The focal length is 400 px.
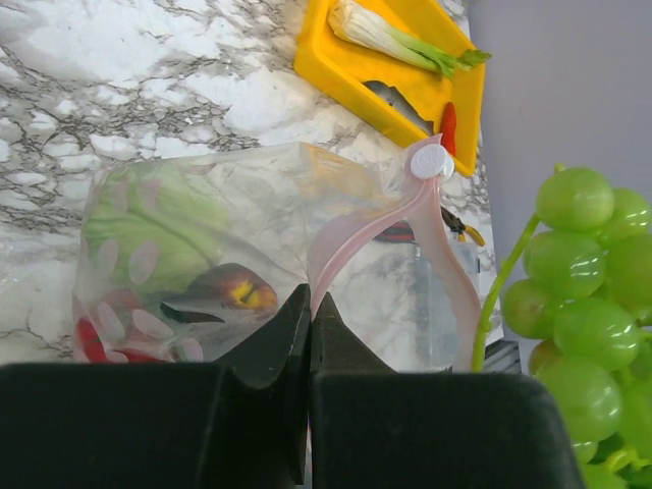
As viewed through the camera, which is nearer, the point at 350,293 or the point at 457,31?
the point at 350,293

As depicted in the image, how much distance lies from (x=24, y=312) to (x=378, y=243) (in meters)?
0.437

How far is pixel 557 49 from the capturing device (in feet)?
2.463

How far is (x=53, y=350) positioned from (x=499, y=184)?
833mm

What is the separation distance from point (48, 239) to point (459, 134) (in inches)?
25.63

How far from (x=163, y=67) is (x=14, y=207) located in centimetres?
19.7

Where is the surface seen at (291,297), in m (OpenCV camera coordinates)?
(-0.012, 0.016, 0.129)

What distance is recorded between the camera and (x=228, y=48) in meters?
0.461

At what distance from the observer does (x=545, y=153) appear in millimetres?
787

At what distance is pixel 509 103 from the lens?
828mm

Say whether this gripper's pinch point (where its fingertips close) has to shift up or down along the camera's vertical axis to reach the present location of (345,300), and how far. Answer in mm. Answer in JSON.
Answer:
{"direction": "down", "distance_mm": 52}

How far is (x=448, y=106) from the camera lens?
747 millimetres

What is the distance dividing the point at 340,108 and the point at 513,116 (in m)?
0.450

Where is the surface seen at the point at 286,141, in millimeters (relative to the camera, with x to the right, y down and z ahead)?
(-54, -138, 509)

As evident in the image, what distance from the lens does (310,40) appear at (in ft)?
1.564

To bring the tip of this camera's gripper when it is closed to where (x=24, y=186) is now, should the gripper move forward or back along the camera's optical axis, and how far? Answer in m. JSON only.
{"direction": "forward", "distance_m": 0.180}

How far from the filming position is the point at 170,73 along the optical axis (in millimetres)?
416

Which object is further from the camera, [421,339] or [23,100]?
[421,339]

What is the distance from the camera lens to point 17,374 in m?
0.033

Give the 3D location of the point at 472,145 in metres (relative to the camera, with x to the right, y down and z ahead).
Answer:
(0.254, -0.185, 0.704)

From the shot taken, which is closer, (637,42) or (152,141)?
(152,141)

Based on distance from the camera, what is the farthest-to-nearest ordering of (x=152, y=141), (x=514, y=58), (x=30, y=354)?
1. (x=514, y=58)
2. (x=152, y=141)
3. (x=30, y=354)

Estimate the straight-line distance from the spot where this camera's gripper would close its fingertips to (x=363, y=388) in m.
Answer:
0.117

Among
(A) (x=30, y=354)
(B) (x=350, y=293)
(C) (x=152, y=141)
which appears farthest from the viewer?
(B) (x=350, y=293)

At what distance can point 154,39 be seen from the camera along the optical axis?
0.407 metres

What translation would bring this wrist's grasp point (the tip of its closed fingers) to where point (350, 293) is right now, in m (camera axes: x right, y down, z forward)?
(0.038, 0.044, 0.417)
